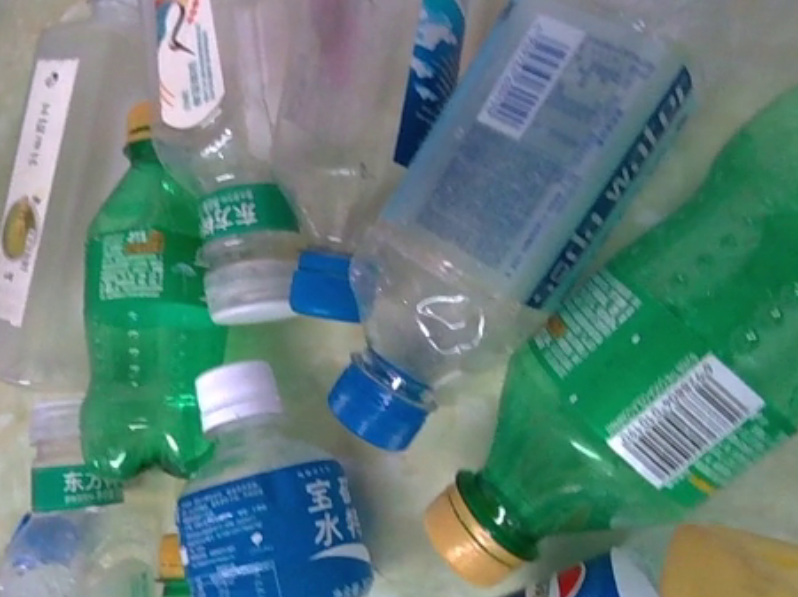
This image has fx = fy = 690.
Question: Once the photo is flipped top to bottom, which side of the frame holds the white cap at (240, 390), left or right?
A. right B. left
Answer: B

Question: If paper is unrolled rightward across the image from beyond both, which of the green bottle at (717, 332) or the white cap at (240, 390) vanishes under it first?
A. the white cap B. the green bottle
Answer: A

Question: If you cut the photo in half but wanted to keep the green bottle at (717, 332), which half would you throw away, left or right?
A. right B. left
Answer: B

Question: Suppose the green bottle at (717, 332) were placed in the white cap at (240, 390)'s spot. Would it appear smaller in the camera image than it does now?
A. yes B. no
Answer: A

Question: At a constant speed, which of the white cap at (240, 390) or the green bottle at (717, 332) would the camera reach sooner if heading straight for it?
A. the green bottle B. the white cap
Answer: A

